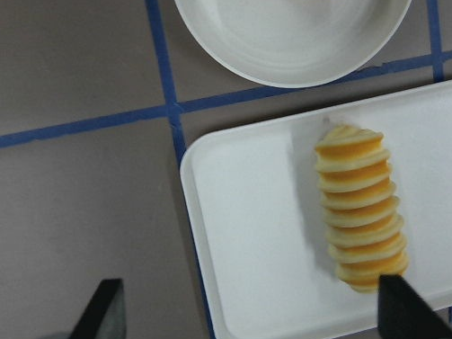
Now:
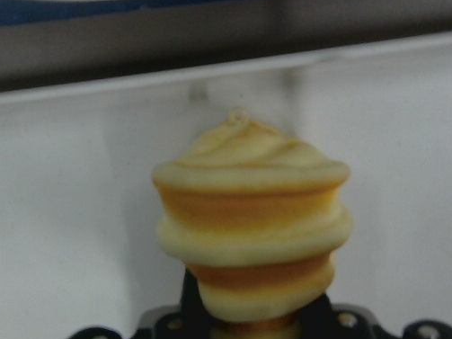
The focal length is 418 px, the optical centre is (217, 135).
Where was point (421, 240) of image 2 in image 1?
[417, 174]
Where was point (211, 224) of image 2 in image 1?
[345, 158]
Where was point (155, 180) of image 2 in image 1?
[316, 147]
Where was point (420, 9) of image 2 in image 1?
[402, 81]
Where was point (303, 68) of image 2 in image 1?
[360, 106]
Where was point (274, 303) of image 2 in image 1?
[371, 181]
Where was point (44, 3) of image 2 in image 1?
[272, 89]
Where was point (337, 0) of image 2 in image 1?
[372, 80]
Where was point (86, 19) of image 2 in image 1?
[286, 94]
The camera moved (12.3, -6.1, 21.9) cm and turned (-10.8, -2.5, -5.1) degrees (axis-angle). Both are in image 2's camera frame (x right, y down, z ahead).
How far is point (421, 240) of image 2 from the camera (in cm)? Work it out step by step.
In image 1: (417, 174)
Lens distortion: small
Corrected for the turn = (417, 174) rotated by (10.8, 2.5, 5.1) degrees = (438, 114)
Parallax in y = 114 − 240 = -126 px
Pixels from centre = 114 − 135 = -21 px
Depth = (focal length × move down − pixels from centre × move ahead) ÷ parallax = (418 × (-6.1) − (-21) × 21.9) ÷ (-126) = (-2549.8 − (-459.9)) ÷ (-126) = -2089.9 ÷ (-126) = 16.6 cm
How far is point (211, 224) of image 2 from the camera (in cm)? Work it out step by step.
In image 1: (345, 158)
Lens distortion: small
Corrected for the turn = (345, 158) rotated by (10.8, 2.5, 5.1) degrees = (367, 91)
Parallax in x = 367 − 211 = 156 px
Pixels from centre = 367 − 217 = 150 px
Depth = (focal length × move right − pixels from centre × move ahead) ÷ parallax = (418 × 12.3 − 150 × 21.9) ÷ 156 = (5141.4 − 3285) ÷ 156 = 1856.4 ÷ 156 = 11.9 cm
